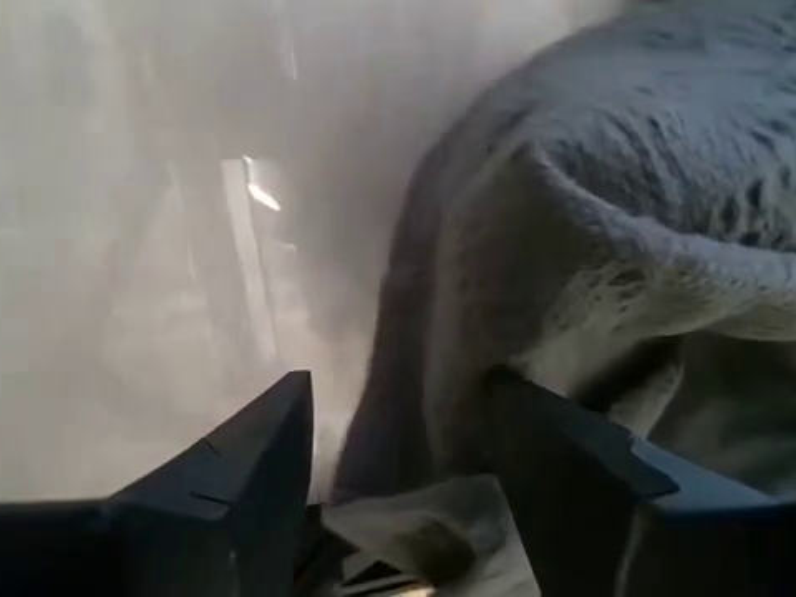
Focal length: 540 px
**Question:** Shift needed to aim at the cloth at (612, 249), excluding any forward motion in inches?
**Answer:** 1.4 in to the right; 1.2 in up.

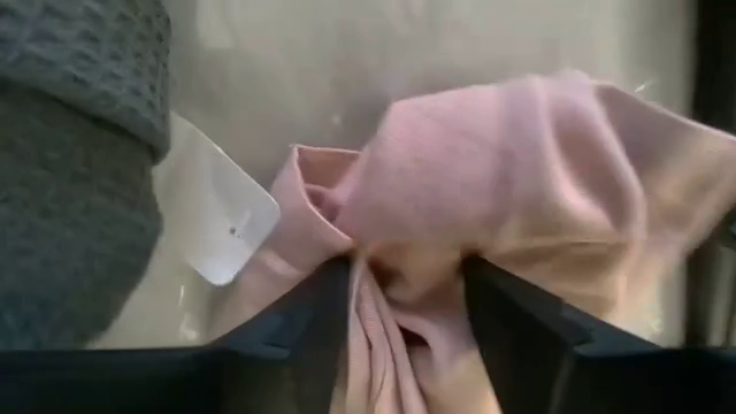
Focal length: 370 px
**Question:** Shift needed to aim at the grey towel at (69, 150), excluding any forward motion in inches?
**Answer:** 2.2 in to the left; 1.7 in up.

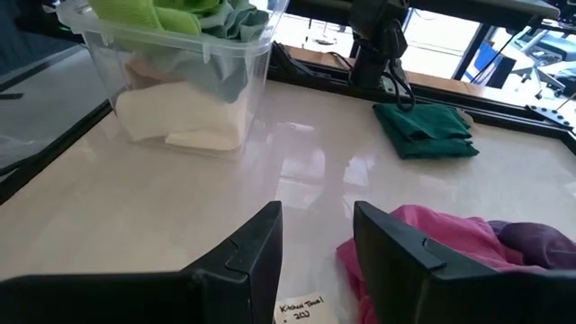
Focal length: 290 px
**Question:** Shift needed to aim at the small white tag at (300, 309), excluding any forward motion in inches?
**Answer:** 0.2 in to the left; 5.5 in down.

